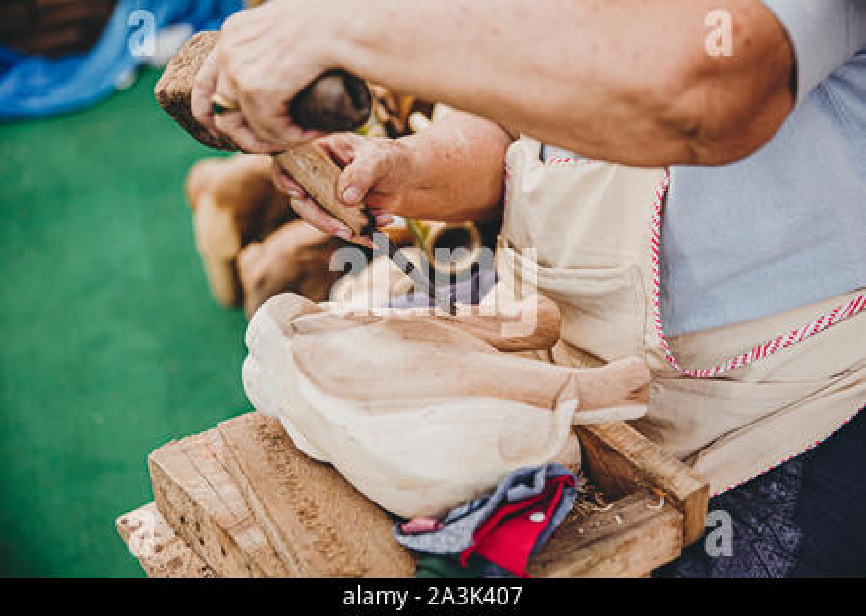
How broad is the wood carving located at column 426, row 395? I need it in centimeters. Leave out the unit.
15.4
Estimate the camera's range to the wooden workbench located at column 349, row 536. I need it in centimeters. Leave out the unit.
83.3
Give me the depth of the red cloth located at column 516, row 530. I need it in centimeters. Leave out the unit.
78.9
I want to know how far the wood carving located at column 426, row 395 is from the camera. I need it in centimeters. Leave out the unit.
81.7
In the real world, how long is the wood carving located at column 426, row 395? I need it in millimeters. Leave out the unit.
310
